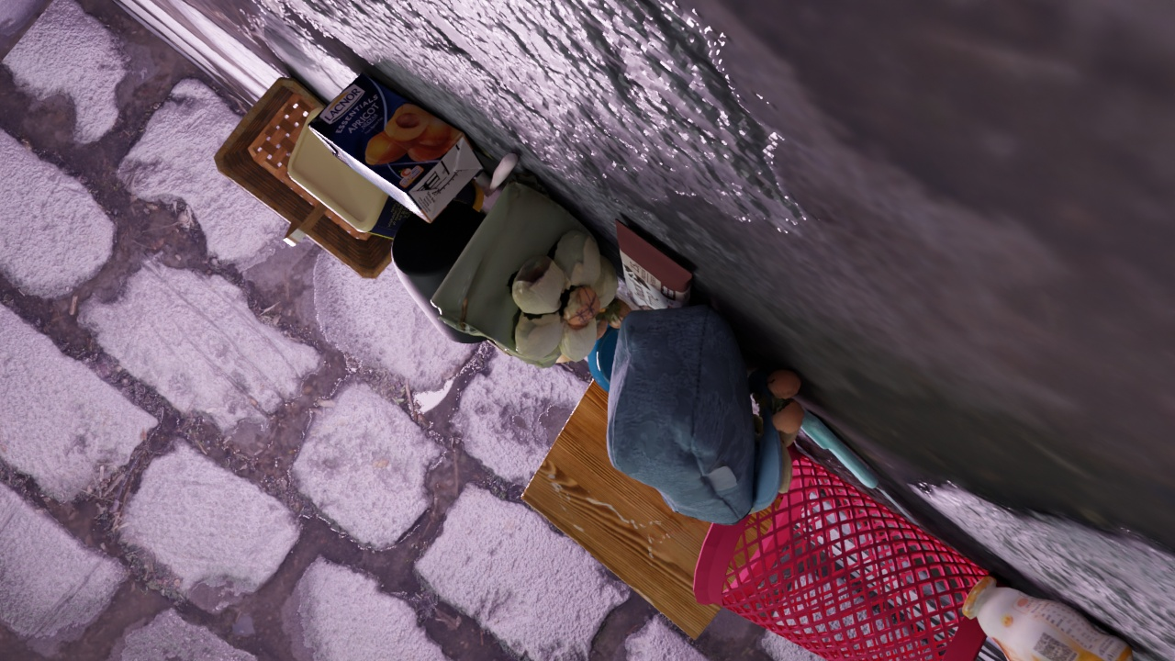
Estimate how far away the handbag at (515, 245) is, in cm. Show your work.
Edges: (462, 248), (597, 337)
Real size across the view: about 11.8 cm
Apparent size = sqrt((597 - 462)^2 + (337 - 248)^2) = 162 px
Focal length: about 840 px
Distance = focal length * real size / apparent size = 840 * 11.8 / 162 = 61.2 cm
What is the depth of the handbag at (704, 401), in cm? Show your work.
Edges: (705, 306), (705, 522)
Real size across the view: about 14.6 cm
Apparent size = 522 - 306 = 216 px
Distance = focal length * real size / apparent size = 840 * 14.6 / 216 = 56.8 cm
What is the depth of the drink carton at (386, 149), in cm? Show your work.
Edges: (333, 99), (460, 191)
Real size across the view: about 11.7 cm
Apparent size = sqrt((460 - 333)^2 + (191 - 99)^2) = 157 px
Distance = focal length * real size / apparent size = 840 * 11.7 / 157 = 62.6 cm
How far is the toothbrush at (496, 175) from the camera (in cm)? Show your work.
Edges: (479, 187), (519, 157)
Real size across the view: about 3.6 cm
Apparent size = sqrt((519 - 479)^2 + (187 - 157)^2) = 50 px
Distance = focal length * real size / apparent size = 840 * 3.6 / 50 = 60.5 cm
